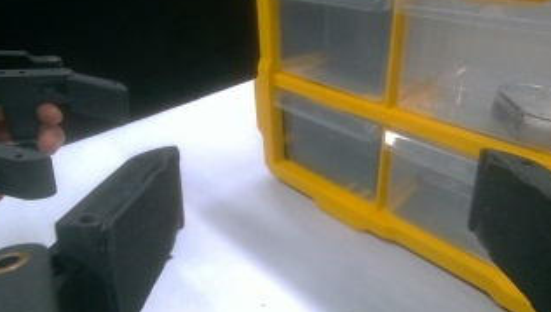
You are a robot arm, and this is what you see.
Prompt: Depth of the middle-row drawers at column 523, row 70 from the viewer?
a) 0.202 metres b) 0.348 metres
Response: a)

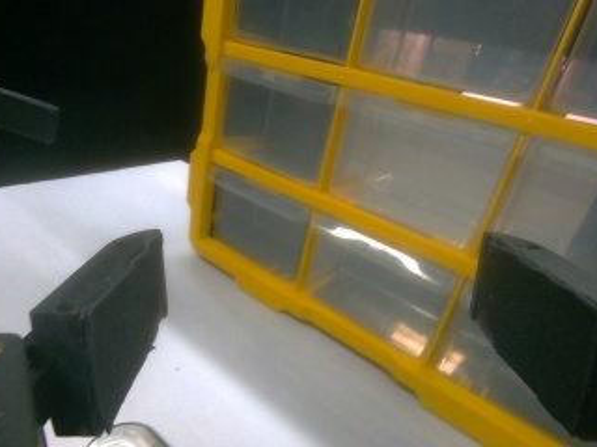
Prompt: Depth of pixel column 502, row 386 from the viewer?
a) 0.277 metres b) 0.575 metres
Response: a)

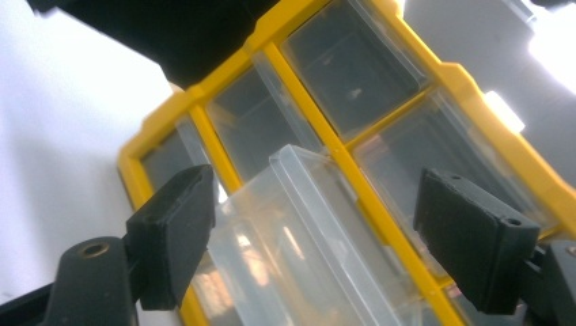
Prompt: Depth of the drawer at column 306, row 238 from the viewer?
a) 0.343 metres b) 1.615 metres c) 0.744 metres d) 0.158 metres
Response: d)

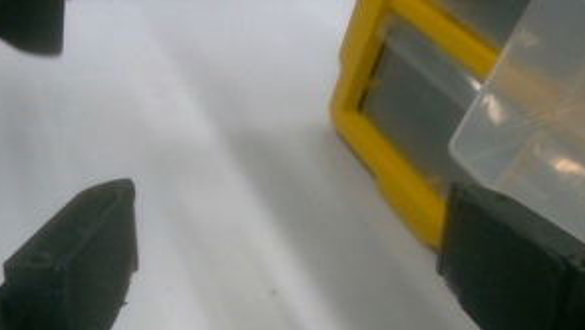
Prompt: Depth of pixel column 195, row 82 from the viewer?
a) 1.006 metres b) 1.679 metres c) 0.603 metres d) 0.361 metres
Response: d)

